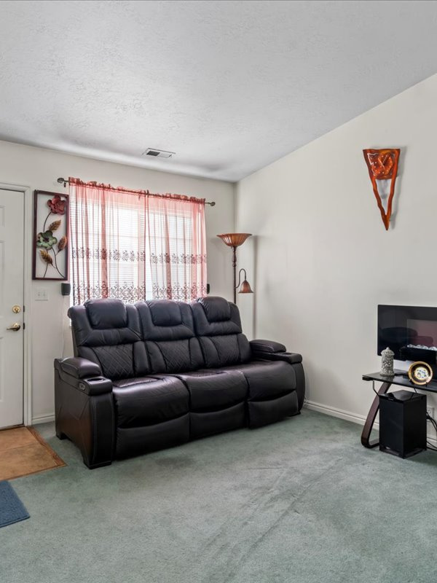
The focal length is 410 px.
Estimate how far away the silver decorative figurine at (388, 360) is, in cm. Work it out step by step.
Opposite edges: (387, 347), (387, 376)
True size ≈ 22.4 cm
Size in the image = 376 − 347 = 29 px
Depth = focal length × true size / size in the image = 410 × 22.4 / 29 = 316.7 cm
